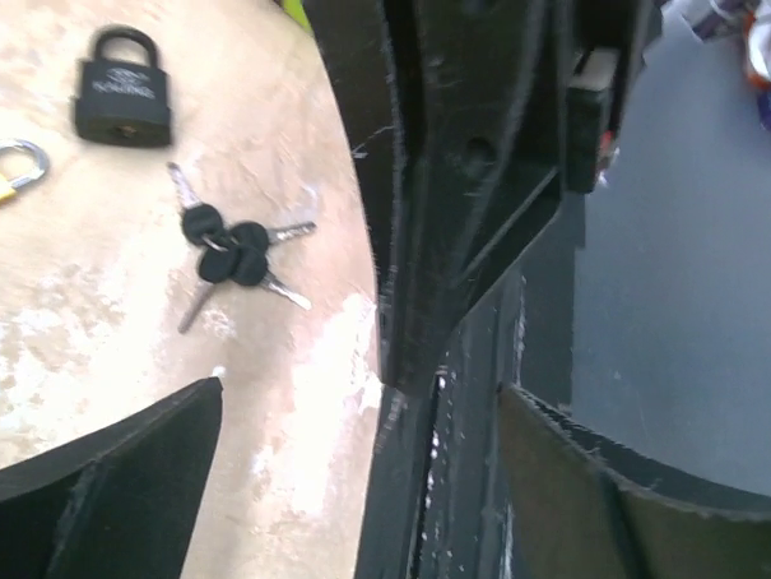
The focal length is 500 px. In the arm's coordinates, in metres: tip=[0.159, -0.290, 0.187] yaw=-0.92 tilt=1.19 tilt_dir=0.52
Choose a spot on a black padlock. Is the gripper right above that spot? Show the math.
Black padlock: at (122, 102)
Spot straight below the gripper: (276, 436)
Gap right in the picture ≈ -0.113 m
Gap up in the picture ≈ 0.197 m
Picture right, in the arm's axes = (cos(yaw), sin(yaw)) = (cos(-0.92), sin(-0.92)) = (0.606, -0.796)
Picture up, in the arm's axes = (-sin(yaw), cos(yaw)) = (0.796, 0.606)
Move = gap right * picture right + gap up * picture up = -0.113 * (0.606, -0.796) + 0.197 * (0.796, 0.606) = (0.088, 0.209) m
New position = tip + move = (0.159, -0.290) + (0.088, 0.209) = (0.247, -0.081) m
Distance to move = sqrt(0.088^2 + 0.209^2) = 0.227 m
Lined up (within 0.02 m)? 0.227 >= 0.02, so no
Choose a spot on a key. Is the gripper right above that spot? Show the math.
Key: at (218, 262)
Spot straight below the gripper: (276, 436)
Gap right in the picture ≈ -0.045 m
Gap up in the picture ≈ 0.106 m
Picture right, in the arm's axes = (cos(yaw), sin(yaw)) = (cos(-0.92), sin(-0.92)) = (0.606, -0.796)
Picture up, in the arm's axes = (-sin(yaw), cos(yaw)) = (0.796, 0.606)
Move = gap right * picture right + gap up * picture up = -0.045 * (0.606, -0.796) + 0.106 * (0.796, 0.606) = (0.057, 0.100) m
New position = tip + move = (0.159, -0.290) + (0.057, 0.100) = (0.216, -0.190) m
Distance to move = sqrt(0.057^2 + 0.100^2) = 0.115 m
Lined up (within 0.02 m)? 0.115 >= 0.02, so no
